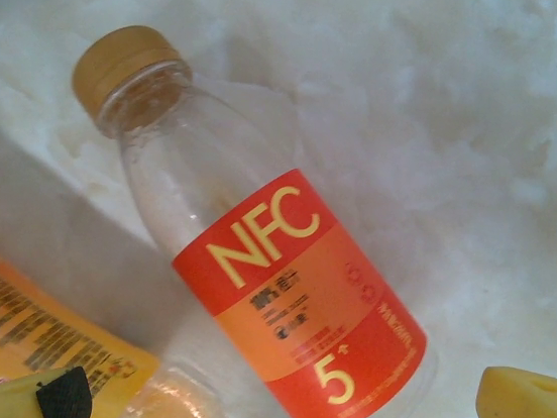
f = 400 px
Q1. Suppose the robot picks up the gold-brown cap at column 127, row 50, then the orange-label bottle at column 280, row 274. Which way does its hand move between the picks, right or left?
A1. Right

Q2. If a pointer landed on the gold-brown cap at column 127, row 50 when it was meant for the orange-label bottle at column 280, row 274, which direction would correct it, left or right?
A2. Right

